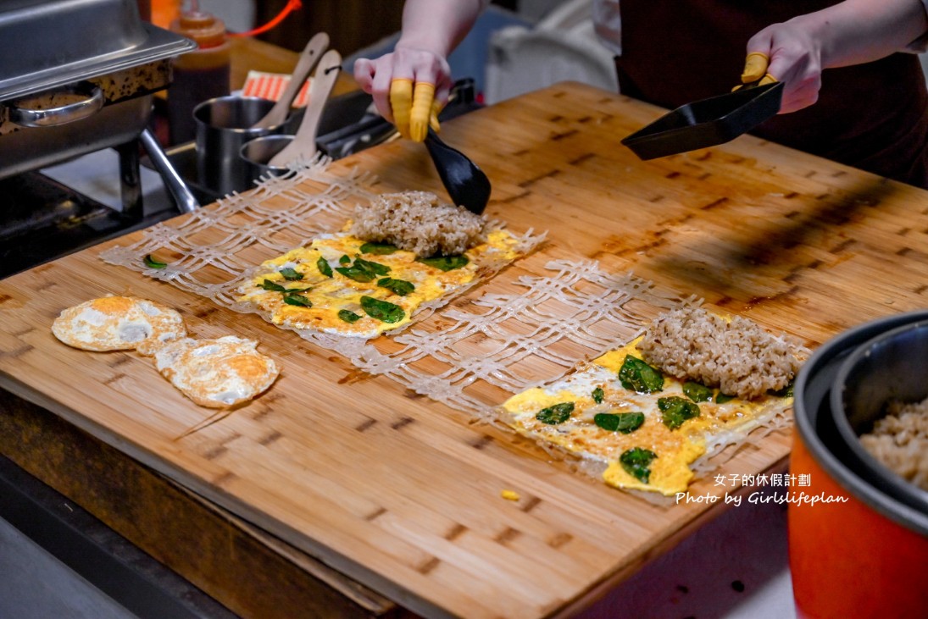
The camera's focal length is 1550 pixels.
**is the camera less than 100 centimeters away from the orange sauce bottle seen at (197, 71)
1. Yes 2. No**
2

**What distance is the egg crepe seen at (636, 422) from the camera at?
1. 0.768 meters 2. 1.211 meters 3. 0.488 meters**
2

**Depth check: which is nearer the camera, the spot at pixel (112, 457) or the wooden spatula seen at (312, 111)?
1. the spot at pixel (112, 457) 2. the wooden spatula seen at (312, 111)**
1

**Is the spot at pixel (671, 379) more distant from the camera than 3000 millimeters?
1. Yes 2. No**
2

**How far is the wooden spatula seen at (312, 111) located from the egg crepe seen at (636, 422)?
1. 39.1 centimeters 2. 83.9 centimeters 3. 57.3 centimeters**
3

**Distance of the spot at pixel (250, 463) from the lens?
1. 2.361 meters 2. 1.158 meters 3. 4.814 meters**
2

